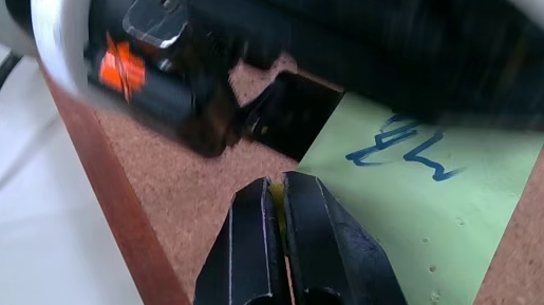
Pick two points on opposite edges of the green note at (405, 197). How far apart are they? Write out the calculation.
Actual span ~ 5.0 cm
Endpoints: (306, 153), (500, 240)
Apparent span = sqrt((500 - 306)**2 + (240 - 153)**2) = 213 px
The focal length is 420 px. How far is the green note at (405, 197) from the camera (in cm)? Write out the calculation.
Distance = focal length * actual span / apparent span = 420 * 5.0 / 213 = 9.9 cm
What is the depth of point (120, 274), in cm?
20.3
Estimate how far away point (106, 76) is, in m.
0.097
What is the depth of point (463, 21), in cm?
7.7
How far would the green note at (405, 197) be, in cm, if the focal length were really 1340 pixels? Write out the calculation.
Distance = focal length * actual span / apparent span = 1340 * 5.0 / 213 = 31.5 cm
